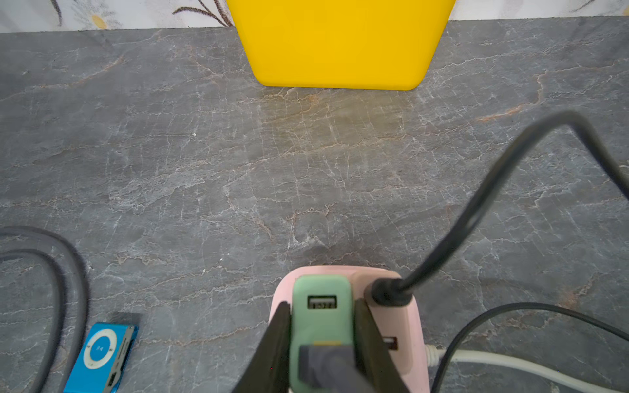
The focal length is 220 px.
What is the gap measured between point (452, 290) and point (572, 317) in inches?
3.21

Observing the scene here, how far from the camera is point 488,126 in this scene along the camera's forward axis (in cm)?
23.4

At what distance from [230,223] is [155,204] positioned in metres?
0.083

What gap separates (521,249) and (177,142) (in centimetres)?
34.7

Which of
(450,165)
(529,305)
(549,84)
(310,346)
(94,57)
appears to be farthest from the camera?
(94,57)

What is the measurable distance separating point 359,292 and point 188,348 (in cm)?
15.1

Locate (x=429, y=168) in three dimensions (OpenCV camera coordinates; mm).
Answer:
(108, -21, 217)

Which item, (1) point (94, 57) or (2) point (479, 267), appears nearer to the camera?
(2) point (479, 267)

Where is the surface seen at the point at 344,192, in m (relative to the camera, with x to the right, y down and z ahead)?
(0.025, 0.002, 0.211)

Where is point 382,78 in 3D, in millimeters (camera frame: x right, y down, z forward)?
(70, -116, 245)

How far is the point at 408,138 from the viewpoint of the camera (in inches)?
9.20

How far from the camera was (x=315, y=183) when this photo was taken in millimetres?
217

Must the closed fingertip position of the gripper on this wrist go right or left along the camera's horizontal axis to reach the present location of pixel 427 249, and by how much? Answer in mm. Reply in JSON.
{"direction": "right", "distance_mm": 90}

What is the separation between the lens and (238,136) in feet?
0.819

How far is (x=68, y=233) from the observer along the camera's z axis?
0.212m

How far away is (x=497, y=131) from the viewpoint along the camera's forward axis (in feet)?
0.756

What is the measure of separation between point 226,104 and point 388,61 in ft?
0.632

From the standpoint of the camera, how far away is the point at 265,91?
0.278 meters

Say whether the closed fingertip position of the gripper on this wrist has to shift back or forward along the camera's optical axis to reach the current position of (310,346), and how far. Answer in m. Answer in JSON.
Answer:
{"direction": "back", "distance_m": 0.021}

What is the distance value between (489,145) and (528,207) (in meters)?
0.065

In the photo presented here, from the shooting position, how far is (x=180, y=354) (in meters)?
0.164

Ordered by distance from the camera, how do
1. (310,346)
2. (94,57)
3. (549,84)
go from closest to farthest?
(310,346)
(549,84)
(94,57)

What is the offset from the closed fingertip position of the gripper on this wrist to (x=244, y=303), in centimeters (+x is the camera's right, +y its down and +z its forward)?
(-6.0, 3.3, 8.1)

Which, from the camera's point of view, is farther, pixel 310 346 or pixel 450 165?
pixel 450 165

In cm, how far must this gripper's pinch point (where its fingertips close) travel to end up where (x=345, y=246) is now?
9.7

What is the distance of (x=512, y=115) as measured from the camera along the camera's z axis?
0.238m

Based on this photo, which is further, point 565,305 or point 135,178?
point 135,178
